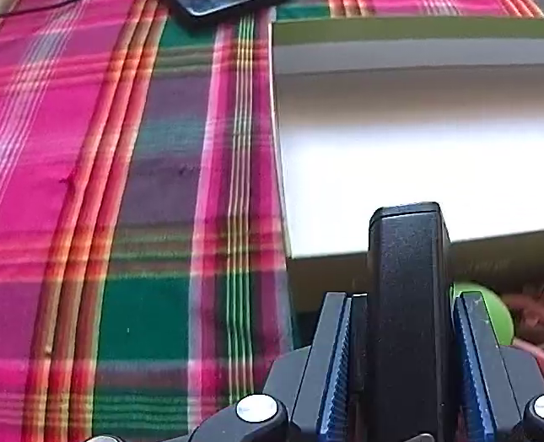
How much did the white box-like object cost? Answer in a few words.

Can't tell from the photo

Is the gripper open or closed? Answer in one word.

Closed

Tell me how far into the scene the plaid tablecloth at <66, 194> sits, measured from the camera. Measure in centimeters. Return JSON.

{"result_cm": 24.0}

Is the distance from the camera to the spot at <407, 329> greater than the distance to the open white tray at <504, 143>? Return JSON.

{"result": false}

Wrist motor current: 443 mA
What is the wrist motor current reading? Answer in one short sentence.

The wrist motor current is 443 mA.

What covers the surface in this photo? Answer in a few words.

A colourful plaid cloth

